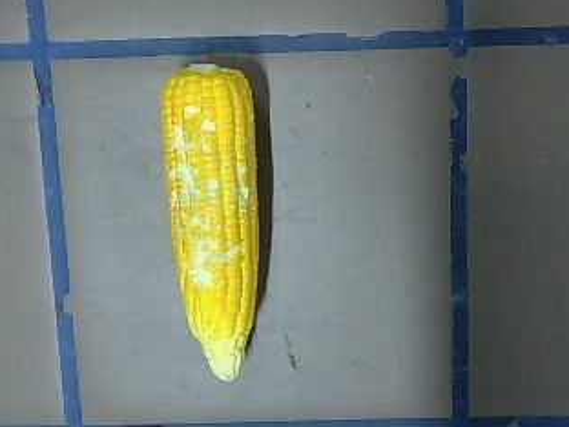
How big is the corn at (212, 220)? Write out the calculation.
Real size ≈ 17.6 cm
Opposite edges: (205, 64), (219, 376)
Apparent size = √((219 - 205)² + (376 - 64)²) = 312 px
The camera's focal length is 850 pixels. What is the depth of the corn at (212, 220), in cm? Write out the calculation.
Distance = focal length · real size / apparent size = 850 · 17.6 / 312 = 47.9 cm
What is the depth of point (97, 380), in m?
0.516
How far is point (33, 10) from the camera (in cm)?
47.5
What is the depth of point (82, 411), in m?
0.519
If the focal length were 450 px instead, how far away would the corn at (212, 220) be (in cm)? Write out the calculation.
Distance = focal length · real size / apparent size = 450 · 17.6 / 312 = 25.4 cm
